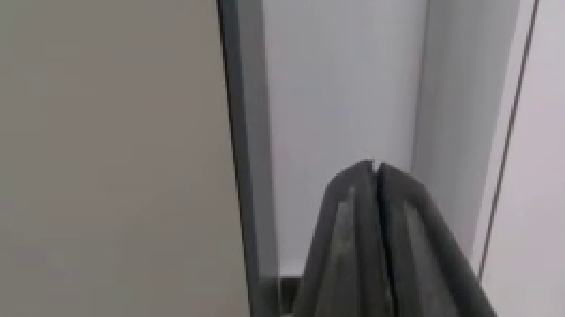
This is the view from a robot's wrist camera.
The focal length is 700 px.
<question>Report the depth value at the surface at (311, 108). [inches]</question>
<answer>30.8</answer>
<question>For this image, is the camera closer to the surface at (311, 58) or not, when compared with the surface at (78, 67)?</question>
<answer>No</answer>
<question>I'm wondering how far the surface at (187, 37) is from the surface at (219, 127). [inches]</question>
<answer>2.6</answer>
